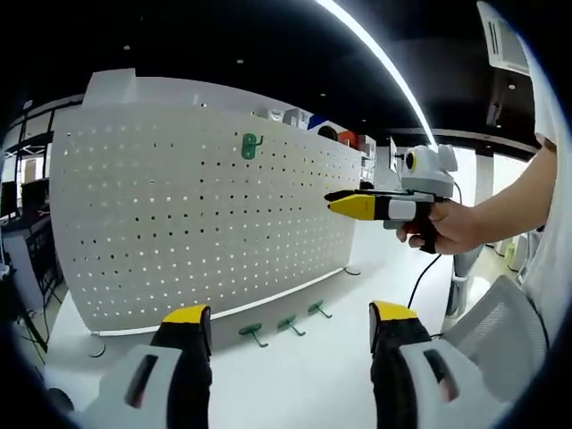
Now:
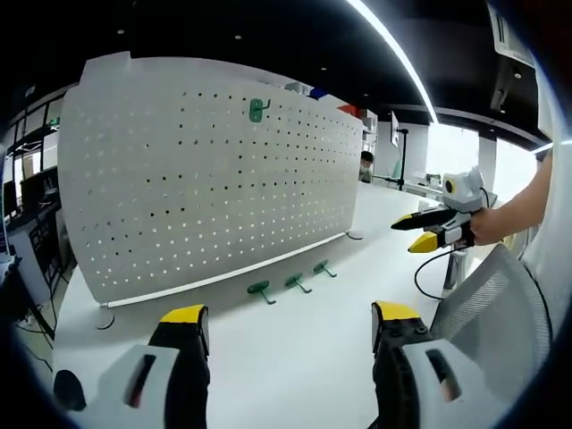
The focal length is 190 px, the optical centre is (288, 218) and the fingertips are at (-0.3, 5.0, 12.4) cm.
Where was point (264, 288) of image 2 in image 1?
[256, 330]
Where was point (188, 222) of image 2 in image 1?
[178, 263]
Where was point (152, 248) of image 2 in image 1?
[142, 285]
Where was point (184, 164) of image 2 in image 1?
[176, 202]
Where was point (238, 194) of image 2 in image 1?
[230, 235]
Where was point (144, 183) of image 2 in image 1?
[136, 221]
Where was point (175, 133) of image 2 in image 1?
[169, 169]
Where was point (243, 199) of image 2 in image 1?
[235, 240]
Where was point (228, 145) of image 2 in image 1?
[220, 183]
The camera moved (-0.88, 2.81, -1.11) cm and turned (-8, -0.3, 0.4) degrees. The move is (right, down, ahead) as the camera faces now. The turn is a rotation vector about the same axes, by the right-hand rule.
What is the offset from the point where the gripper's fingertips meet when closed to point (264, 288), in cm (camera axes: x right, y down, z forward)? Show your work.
Same point in image 1: (256, 330)
Lens distortion: too large to triangulate
Depth ≈ 33.4 cm
Right of the camera ≈ -4.4 cm
Down from the camera ≈ 13.0 cm
Offset = (right, down, depth) - fingertips = (-4.4, 13.0, 33.4) - (-0.3, 5.0, 12.4) = (-4.1, 8.0, 21.0) cm
Between the fingers? no
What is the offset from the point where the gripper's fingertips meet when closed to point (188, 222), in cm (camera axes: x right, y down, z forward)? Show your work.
Same point in image 1: (178, 263)
Lens distortion: too large to triangulate
Depth ≈ 27.7 cm
Right of the camera ≈ -16.3 cm
Down from the camera ≈ 0.7 cm
Offset = (right, down, depth) - fingertips = (-16.3, 0.7, 27.7) - (-0.3, 5.0, 12.4) = (-16.0, -4.3, 15.3) cm
Between the fingers? no
